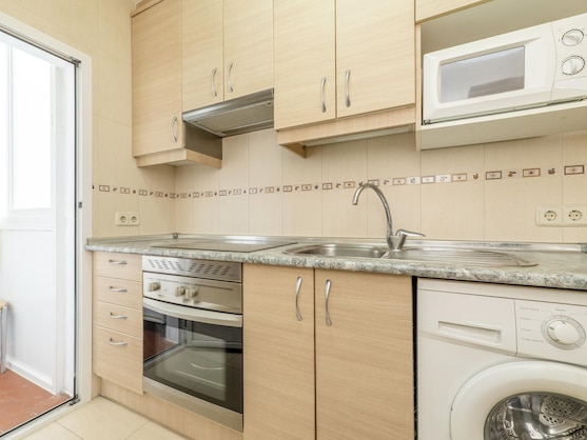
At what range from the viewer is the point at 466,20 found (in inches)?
42.7

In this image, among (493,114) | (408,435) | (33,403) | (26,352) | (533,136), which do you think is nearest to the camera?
(408,435)

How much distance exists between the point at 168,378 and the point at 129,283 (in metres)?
0.51

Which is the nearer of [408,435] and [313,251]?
[408,435]

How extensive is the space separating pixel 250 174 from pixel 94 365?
146 cm

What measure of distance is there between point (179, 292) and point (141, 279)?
11.1 inches

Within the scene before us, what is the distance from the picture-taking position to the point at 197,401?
3.65 feet

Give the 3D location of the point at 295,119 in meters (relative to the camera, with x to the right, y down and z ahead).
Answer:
(0.01, -0.48, 1.24)

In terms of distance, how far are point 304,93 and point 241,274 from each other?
868 mm

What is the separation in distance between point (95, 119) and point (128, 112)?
240 mm

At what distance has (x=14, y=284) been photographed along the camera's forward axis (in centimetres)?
173

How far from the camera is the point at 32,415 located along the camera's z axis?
129cm

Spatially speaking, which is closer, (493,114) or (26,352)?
(493,114)

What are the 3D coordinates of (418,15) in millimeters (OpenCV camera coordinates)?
(477, -787, 1033)

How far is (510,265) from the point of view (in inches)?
31.1

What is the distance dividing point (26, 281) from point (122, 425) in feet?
3.93

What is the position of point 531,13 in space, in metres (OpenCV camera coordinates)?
(0.93, -0.81, 1.08)

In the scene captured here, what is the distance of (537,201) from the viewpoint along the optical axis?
1.17m

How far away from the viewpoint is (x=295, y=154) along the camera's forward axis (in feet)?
5.27

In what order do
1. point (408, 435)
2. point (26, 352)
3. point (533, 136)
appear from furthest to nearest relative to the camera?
point (26, 352)
point (533, 136)
point (408, 435)

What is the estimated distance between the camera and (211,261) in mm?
1086

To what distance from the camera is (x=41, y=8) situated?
4.23 ft
